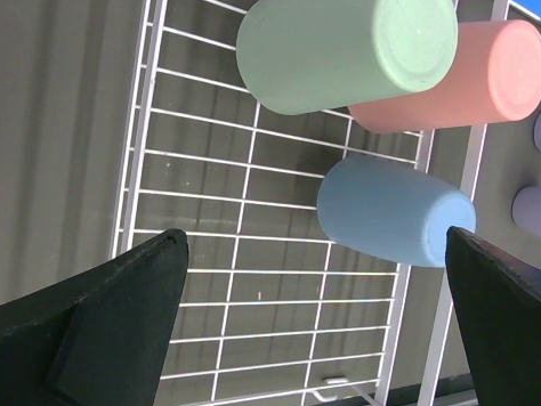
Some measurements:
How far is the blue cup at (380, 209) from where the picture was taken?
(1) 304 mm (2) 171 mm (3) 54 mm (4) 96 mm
(1)
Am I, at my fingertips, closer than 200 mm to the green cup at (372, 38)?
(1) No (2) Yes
(2)
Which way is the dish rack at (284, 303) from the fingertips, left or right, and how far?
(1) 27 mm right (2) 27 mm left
(2)
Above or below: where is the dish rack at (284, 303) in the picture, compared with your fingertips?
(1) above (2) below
(2)
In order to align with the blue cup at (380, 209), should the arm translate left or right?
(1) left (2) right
(2)
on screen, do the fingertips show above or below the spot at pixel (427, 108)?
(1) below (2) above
(1)
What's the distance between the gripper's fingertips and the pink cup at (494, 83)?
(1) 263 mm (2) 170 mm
(2)
